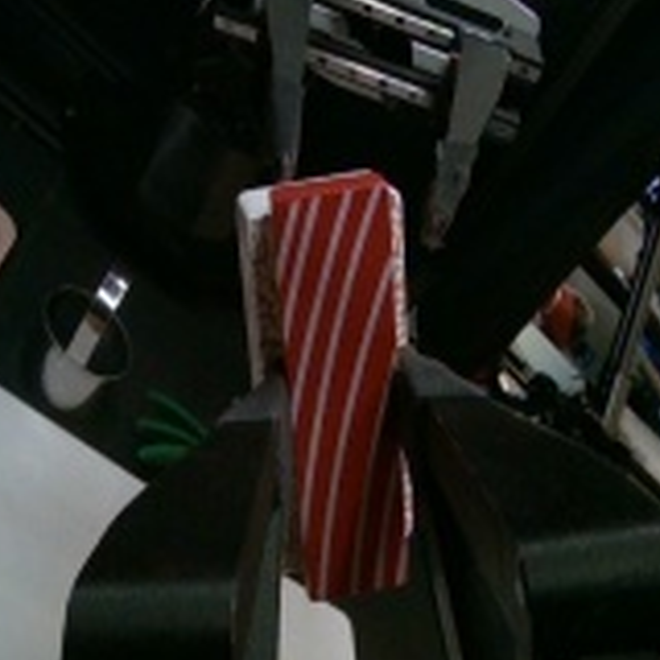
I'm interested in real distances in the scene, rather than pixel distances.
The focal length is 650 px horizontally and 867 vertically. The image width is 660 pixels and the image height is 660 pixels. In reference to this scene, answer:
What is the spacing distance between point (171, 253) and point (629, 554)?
0.493 metres

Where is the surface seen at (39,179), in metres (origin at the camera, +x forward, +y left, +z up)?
(0.488, 0.222, 0.086)

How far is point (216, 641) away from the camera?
71 mm

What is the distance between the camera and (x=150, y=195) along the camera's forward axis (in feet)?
1.779

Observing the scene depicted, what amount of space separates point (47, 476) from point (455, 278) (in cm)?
57.2

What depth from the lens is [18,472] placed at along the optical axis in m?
0.333

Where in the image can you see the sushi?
(340, 332)

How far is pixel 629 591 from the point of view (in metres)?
0.072

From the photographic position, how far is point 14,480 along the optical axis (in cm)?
32.9

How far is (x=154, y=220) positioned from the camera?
538 millimetres

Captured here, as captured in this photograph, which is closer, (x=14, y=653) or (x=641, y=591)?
(x=641, y=591)

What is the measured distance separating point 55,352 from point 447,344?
571 mm

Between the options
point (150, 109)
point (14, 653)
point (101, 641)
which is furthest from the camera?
point (150, 109)

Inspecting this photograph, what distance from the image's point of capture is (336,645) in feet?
1.430

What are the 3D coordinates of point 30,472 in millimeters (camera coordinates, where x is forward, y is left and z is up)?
(338, 156, -55)

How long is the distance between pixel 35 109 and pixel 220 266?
0.184 m

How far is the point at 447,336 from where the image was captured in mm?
842

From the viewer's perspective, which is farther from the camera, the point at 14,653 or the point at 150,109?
the point at 150,109
